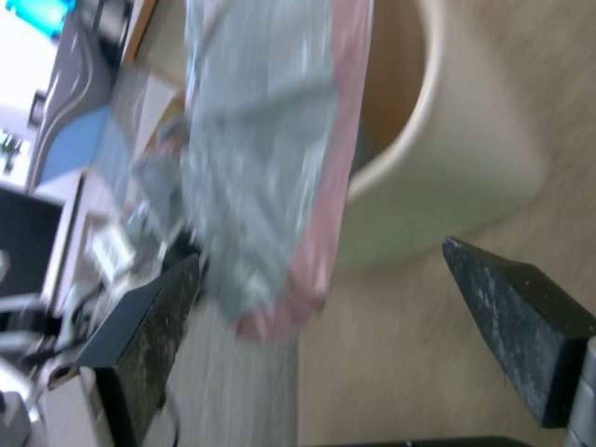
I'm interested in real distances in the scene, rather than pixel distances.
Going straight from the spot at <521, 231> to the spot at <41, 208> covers 550.9 centimetres.
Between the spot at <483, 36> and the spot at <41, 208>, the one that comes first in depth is the spot at <483, 36>.
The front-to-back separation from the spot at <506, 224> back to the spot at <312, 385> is 19.9 centimetres.
